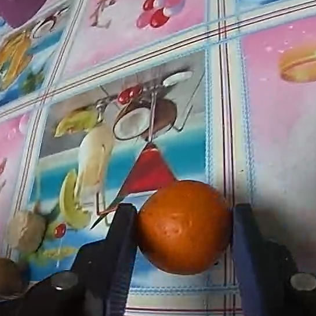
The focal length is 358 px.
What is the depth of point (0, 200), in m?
0.229
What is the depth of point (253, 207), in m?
0.142
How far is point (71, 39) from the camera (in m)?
0.297
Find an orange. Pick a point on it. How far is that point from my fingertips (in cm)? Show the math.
Where the fingertips would meet: pixel (183, 224), depth ≈ 12.9 cm
Orange: pixel (184, 234), depth ≈ 10.6 cm
Forward = object depth - fingertip depth = 10.6 - 12.9 = -2.3 cm
Right of the fingertips ≈ 0.0 cm
Down from the fingertips ≈ -0.4 cm
Total distance = √(forward² + right² + down²) = √((-2.3)² + 0.0² + (-0.4)²) = 2.3 cm
